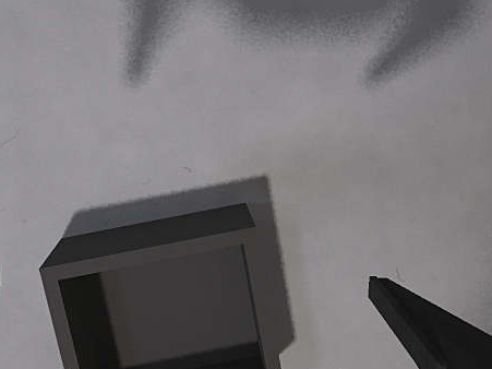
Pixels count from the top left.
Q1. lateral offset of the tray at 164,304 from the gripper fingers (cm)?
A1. left: 1.5 centimeters

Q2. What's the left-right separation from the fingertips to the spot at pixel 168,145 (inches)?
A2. left: 0.5 inches

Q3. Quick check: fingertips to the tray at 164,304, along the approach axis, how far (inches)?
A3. 3.9 inches

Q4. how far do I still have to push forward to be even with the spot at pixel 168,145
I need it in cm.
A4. 10.2 centimeters

